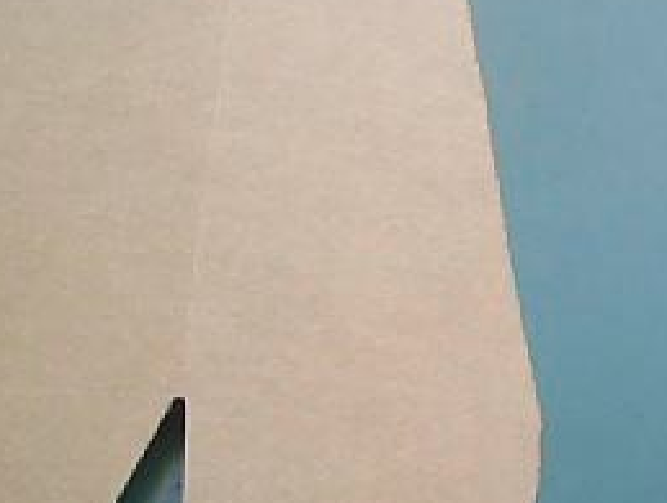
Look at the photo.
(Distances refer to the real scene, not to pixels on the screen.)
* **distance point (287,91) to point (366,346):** 0.145 meters
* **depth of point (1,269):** 0.395 meters
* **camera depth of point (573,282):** 0.410 meters
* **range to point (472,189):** 0.447 meters
